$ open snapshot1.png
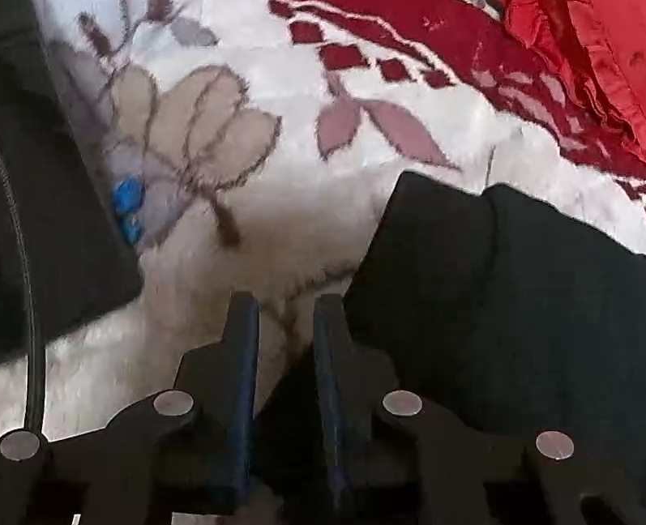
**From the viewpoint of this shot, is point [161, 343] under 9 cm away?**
No

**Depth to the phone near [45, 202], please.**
16.2 cm

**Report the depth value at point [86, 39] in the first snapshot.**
20.3 cm

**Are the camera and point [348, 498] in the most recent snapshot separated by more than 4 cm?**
Yes

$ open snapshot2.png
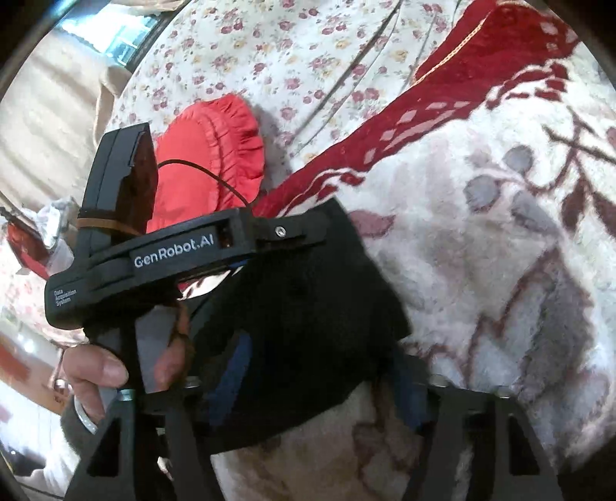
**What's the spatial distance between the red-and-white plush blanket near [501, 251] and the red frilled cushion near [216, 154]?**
38.8 cm

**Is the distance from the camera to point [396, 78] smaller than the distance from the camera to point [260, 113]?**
Yes

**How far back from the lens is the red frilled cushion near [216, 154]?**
32.9 cm

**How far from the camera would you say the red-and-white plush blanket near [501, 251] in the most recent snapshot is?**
8.0 cm

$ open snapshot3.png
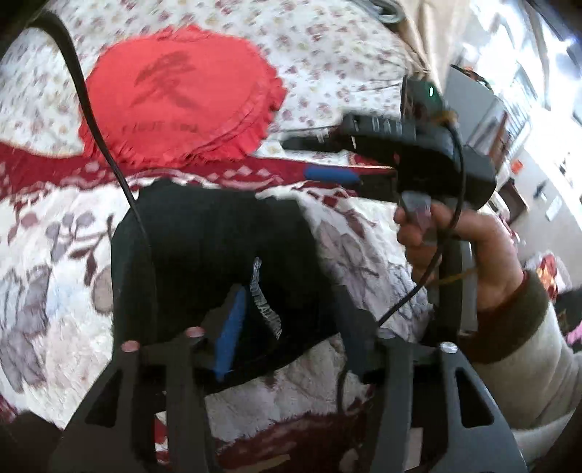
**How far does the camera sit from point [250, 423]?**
15.1 cm

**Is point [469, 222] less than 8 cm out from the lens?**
No

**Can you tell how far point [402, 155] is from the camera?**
13.5 cm

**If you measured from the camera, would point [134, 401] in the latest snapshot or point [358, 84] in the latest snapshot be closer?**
Point [134, 401] in the latest snapshot

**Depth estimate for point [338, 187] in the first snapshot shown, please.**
22.0 cm

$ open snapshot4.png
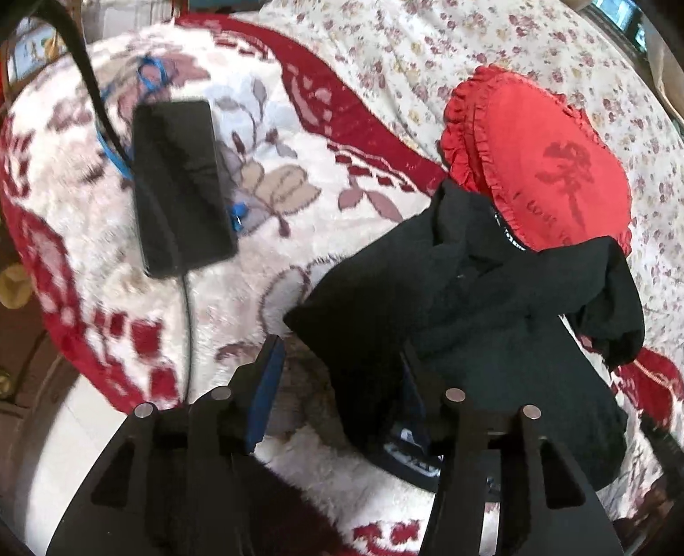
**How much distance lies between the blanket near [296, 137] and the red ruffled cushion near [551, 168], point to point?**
35.4 cm

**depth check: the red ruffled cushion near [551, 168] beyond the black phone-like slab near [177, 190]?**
Yes

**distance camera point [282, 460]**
13.5 cm

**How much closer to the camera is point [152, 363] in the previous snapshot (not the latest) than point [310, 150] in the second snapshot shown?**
32.5 cm

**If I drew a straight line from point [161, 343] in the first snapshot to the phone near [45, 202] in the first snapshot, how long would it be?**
6.7 cm

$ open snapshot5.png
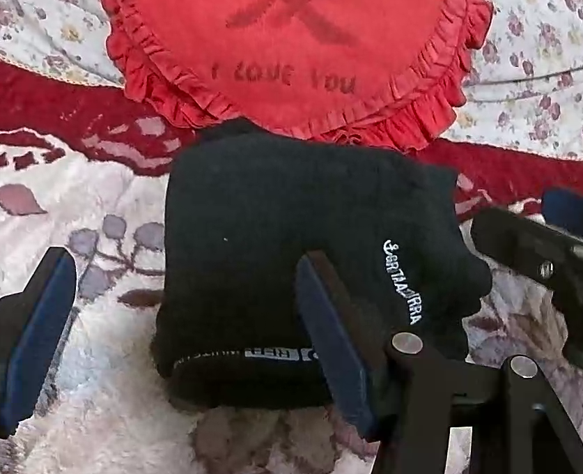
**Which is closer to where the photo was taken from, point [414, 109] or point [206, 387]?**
Point [206, 387]

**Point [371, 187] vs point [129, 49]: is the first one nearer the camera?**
Yes

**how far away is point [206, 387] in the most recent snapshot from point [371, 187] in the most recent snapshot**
15.9 cm

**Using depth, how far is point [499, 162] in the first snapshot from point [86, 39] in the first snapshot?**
22.0 cm

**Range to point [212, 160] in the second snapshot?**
33.3 cm

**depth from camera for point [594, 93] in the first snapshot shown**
31.1 cm

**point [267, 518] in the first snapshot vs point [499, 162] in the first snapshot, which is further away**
Point [499, 162] in the first snapshot

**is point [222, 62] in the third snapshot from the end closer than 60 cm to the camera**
Yes

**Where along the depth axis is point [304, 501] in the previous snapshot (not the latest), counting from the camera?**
12.9 cm

